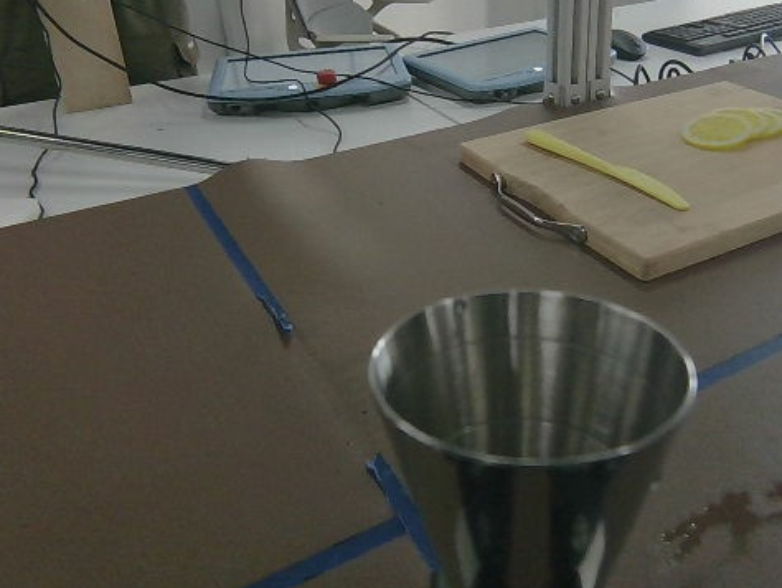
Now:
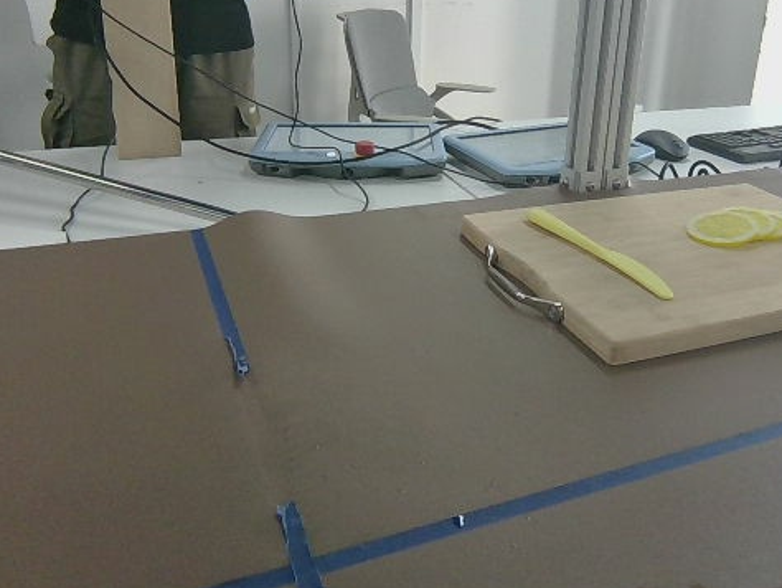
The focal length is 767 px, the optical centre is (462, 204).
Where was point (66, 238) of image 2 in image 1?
[39, 205]
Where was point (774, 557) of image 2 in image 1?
out of view
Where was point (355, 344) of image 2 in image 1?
[390, 288]
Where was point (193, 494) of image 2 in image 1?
[279, 461]
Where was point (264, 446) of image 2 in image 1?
[334, 404]
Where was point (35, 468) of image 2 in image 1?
[108, 456]
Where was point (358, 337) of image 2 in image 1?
[392, 281]
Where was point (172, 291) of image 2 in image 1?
[187, 254]
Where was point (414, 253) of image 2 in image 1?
[420, 187]
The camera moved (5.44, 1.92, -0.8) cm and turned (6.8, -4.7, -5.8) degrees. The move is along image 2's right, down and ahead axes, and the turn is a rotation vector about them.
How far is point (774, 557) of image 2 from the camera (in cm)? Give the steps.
Same point in image 1: out of view, so can't triangulate
Estimated depth ≈ 33.5 cm
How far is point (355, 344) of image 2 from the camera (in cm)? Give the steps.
Same point in image 1: (390, 288)
Lens distortion: small
Corrected for the turn = (390, 288) rotated by (-6.8, 4.7, 5.8) degrees = (439, 376)
Disparity in x = 439 − 355 = 84 px
Pixels from centre = 439 − 462 = -23 px
Depth = (focal length × move right − pixels from centre × move ahead) / disparity = (767 × 5.44 − (-23) × (-0.8)) / 84 = (4172.48 − 18.4) / 84 = 4154.08 / 84 = 49.5 cm
